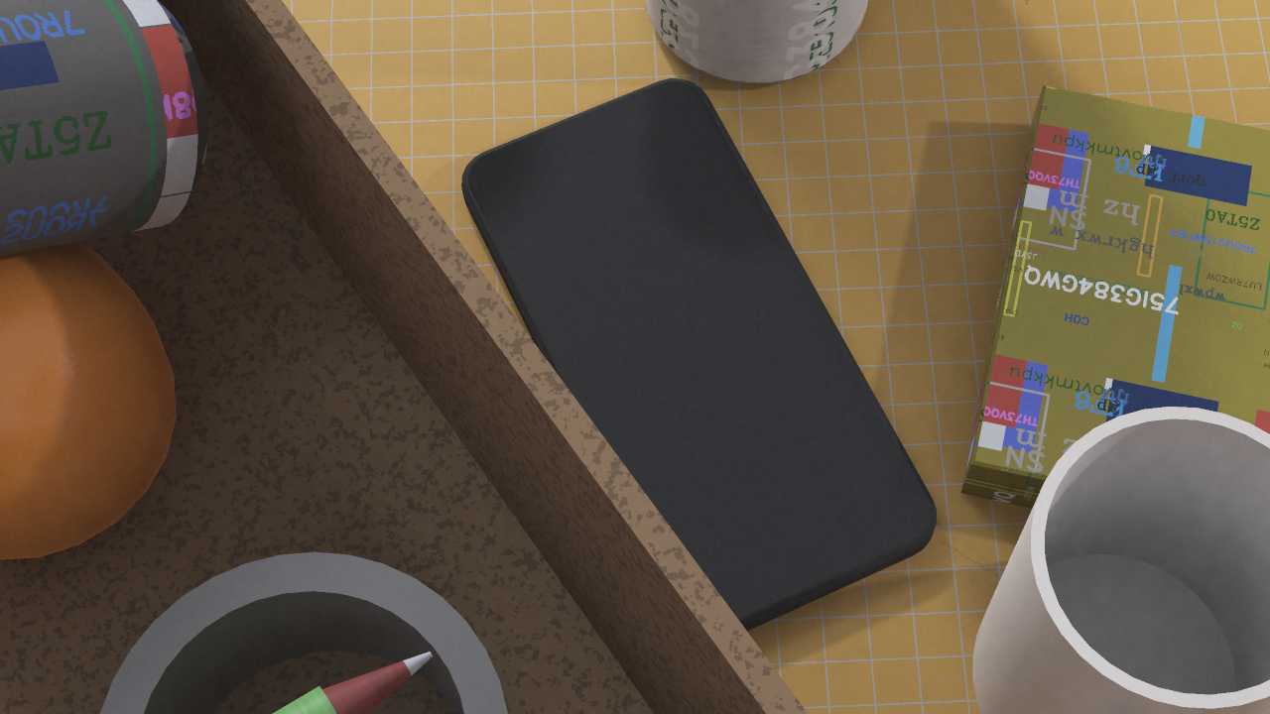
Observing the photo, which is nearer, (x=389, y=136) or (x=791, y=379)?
(x=791, y=379)

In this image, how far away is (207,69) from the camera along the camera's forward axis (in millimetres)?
615

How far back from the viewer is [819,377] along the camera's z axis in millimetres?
584

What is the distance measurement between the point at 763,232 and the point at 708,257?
0.017 m

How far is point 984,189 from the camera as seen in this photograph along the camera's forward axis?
2.023 ft

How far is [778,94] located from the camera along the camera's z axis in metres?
0.630

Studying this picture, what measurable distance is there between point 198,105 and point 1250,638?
28.5 centimetres

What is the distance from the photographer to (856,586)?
568 millimetres

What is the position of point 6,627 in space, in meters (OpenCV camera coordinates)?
(-0.162, 0.070, 0.562)

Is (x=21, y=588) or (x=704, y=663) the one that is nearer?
(x=704, y=663)

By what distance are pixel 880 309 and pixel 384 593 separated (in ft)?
0.551

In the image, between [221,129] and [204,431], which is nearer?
[204,431]

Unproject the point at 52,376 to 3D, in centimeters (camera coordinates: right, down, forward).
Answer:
(-13.5, 0.4, 50.8)

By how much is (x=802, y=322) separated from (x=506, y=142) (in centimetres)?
10.3

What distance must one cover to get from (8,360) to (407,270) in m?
0.094

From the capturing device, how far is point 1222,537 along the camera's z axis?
0.529 m

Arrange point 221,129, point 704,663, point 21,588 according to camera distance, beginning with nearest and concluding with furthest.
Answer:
point 704,663 → point 21,588 → point 221,129

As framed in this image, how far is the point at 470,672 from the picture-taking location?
50.7cm

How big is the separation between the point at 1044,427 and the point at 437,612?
16.5 centimetres

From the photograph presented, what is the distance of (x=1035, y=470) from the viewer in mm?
557

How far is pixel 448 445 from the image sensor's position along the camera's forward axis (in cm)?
58.2

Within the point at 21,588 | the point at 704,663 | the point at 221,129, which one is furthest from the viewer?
the point at 221,129

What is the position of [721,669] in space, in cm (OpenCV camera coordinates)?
(1.8, 6.4, 44.6)
